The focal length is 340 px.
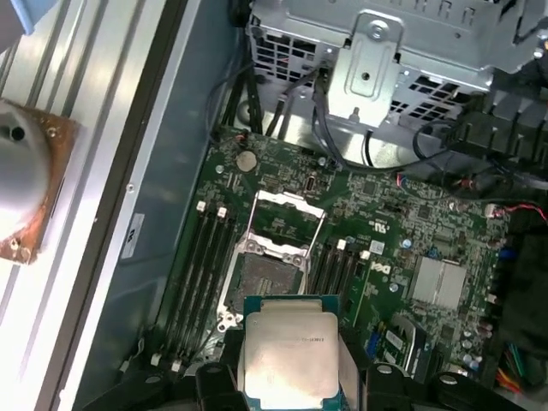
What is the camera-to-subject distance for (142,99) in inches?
7.28

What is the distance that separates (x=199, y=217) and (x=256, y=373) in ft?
0.66

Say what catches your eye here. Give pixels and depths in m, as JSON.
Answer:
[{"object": "green motherboard", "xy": [394, 214], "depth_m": 0.332}]

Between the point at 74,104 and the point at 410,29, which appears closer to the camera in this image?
the point at 410,29

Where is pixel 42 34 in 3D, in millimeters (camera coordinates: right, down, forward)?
(-248, -188, 362)

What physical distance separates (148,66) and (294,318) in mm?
154

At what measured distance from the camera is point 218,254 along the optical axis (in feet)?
1.07

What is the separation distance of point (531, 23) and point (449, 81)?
0.06 m

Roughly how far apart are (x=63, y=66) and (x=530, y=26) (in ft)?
1.36

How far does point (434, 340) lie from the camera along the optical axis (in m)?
0.32

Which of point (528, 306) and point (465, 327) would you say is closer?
point (528, 306)

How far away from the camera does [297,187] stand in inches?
13.14

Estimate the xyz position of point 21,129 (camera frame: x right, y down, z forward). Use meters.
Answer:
(-0.243, -0.077, 0.326)

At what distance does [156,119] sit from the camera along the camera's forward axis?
0.609 ft

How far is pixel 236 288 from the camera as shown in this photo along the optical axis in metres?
0.33

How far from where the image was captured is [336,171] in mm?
334

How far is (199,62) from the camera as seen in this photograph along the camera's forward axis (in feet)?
0.83

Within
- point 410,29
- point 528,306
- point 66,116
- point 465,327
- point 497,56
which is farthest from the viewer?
point 66,116
